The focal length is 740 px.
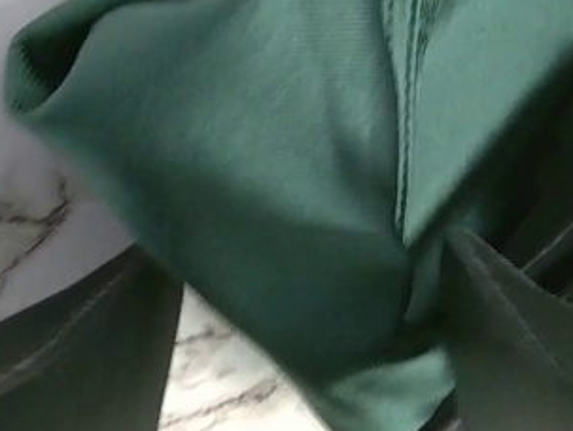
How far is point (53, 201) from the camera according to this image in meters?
0.14

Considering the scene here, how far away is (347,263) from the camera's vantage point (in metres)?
0.14

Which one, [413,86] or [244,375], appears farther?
[244,375]

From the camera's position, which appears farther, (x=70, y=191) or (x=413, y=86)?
(x=413, y=86)

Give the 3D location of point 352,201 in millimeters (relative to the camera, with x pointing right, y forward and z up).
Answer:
(13, 142, 3)

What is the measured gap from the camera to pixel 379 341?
0.519 ft

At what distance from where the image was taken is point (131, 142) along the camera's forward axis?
11.4cm

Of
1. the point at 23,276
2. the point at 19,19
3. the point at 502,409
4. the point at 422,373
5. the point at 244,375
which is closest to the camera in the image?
the point at 502,409

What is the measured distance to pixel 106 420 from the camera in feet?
0.35

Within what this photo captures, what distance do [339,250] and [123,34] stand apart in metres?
0.06

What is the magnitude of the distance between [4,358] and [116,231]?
6.1 cm

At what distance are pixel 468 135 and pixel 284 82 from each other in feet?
0.24

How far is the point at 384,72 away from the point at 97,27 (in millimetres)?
57

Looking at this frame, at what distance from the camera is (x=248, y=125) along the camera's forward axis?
0.404 feet

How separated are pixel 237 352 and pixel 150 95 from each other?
0.287ft

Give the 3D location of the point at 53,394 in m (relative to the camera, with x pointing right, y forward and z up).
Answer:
(-0.026, 0.088, -0.020)

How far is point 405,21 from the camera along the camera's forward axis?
0.485ft

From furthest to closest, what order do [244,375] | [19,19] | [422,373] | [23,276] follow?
[244,375] → [422,373] → [23,276] → [19,19]

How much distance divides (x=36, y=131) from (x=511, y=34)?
0.379ft

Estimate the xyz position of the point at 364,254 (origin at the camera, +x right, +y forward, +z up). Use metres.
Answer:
(0.015, 0.146, -0.007)

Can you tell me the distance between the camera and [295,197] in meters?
0.13

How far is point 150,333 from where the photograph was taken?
128 mm

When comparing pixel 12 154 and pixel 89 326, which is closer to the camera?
pixel 89 326
